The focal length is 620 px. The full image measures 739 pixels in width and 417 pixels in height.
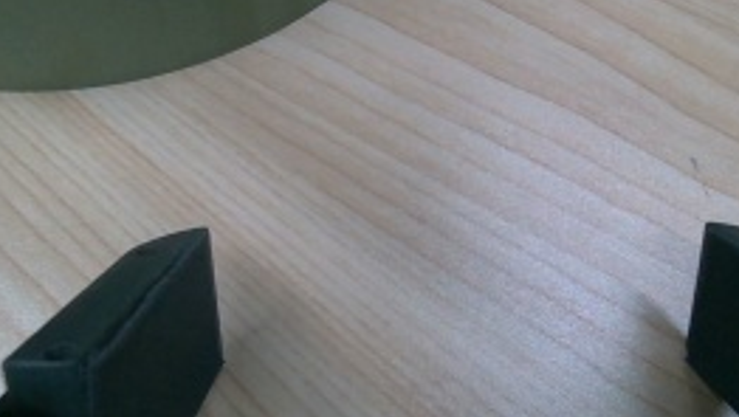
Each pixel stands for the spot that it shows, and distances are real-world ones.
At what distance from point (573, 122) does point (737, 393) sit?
0.205 feet

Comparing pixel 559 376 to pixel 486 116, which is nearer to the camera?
pixel 559 376

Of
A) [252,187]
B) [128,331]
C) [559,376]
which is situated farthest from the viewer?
[252,187]

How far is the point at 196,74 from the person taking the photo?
133 millimetres

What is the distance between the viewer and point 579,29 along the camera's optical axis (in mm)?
135

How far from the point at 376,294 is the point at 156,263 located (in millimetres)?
41

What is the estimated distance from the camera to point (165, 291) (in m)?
0.073

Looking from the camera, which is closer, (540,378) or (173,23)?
(540,378)

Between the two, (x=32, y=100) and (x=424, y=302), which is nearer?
(x=424, y=302)

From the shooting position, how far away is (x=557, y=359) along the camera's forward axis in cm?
9.9

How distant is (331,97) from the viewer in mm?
128

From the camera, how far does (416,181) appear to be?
0.117m

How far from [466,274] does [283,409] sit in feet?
0.125

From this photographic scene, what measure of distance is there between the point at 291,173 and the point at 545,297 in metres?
0.053

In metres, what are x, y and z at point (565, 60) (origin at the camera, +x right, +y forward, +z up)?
(0.042, 0.130, 0.032)

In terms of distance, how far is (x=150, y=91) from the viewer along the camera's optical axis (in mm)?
131

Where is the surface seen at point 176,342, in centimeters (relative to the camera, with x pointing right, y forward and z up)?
(-2.3, 7.5, -1.6)

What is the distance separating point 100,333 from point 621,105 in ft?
0.345

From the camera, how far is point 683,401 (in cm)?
9.4

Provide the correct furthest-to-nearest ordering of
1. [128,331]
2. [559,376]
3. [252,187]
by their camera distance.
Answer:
1. [252,187]
2. [559,376]
3. [128,331]

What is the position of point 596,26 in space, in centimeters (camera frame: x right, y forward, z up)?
(5.1, 13.5, 4.1)

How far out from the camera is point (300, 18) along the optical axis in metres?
0.140
